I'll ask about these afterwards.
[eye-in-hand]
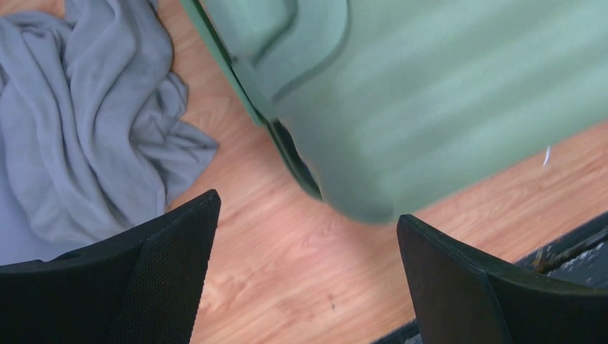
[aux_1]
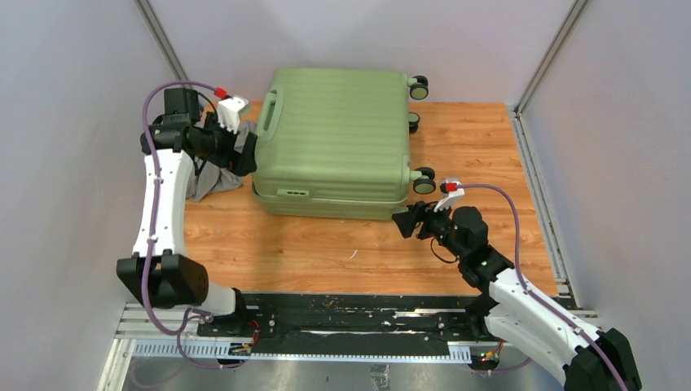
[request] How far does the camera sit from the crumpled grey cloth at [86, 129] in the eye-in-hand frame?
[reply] Looks like 0.312 m.
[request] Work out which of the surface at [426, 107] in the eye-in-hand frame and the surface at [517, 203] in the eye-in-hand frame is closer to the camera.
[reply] The surface at [426, 107] in the eye-in-hand frame is closest.
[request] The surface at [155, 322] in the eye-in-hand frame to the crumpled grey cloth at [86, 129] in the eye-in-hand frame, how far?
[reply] That's roughly 0.301 m.
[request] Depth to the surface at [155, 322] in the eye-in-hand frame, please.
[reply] Approximately 0.090 m.
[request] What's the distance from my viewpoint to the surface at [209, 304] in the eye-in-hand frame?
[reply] Close to 0.412 m.
